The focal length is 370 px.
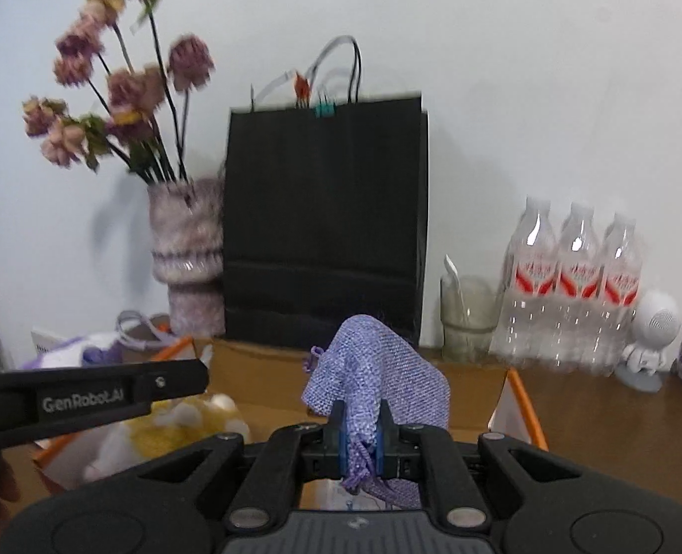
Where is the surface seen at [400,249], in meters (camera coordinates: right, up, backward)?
(0.063, 0.030, -0.393)

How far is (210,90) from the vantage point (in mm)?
542

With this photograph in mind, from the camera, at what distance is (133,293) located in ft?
2.313

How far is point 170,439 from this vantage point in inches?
7.77

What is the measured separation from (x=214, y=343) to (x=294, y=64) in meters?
0.416

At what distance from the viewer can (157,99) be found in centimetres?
38.1

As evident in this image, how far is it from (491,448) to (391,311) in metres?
0.337

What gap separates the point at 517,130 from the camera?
42.4 centimetres

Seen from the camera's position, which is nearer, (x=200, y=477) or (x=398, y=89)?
(x=200, y=477)

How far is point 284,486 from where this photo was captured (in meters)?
0.063

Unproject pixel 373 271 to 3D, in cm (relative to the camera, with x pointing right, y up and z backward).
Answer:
(3.5, 0.6, -41.1)

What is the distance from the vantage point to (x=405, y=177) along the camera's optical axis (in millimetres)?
374

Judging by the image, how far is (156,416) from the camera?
0.201 m

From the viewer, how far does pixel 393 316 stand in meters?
0.414

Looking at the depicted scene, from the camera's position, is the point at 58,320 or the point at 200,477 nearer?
the point at 200,477

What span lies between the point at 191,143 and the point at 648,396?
806 mm

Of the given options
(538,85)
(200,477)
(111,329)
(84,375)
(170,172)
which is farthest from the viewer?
(111,329)

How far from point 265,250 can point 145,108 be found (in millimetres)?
243

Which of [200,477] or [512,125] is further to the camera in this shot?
[512,125]

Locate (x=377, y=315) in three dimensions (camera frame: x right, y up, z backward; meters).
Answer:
(0.041, -0.044, -0.421)

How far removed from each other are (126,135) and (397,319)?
1.332 feet

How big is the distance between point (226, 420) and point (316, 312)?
0.213m

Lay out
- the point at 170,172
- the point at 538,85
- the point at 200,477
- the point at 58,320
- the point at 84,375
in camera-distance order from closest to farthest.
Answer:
the point at 200,477 < the point at 84,375 < the point at 538,85 < the point at 170,172 < the point at 58,320
